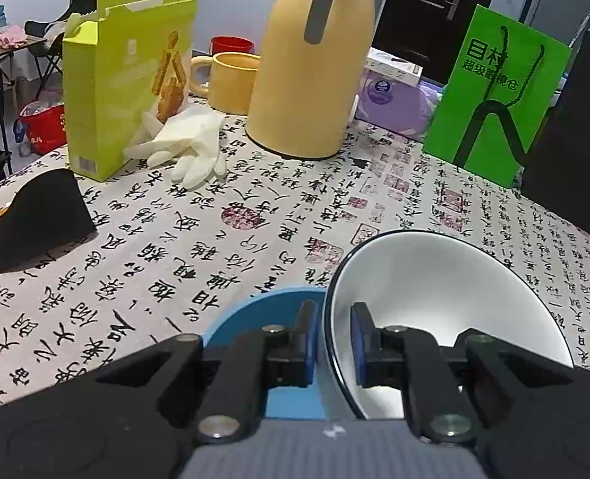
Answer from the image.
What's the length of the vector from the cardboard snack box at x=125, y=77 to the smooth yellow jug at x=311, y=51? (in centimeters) 22.4 centimeters
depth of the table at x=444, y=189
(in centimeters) 56.9 centimeters
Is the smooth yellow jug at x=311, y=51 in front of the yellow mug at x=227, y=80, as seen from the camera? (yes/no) yes
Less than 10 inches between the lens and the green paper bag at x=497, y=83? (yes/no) no
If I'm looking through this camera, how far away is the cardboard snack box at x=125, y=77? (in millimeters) 375 millimeters
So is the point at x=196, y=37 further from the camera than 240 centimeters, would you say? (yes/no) yes
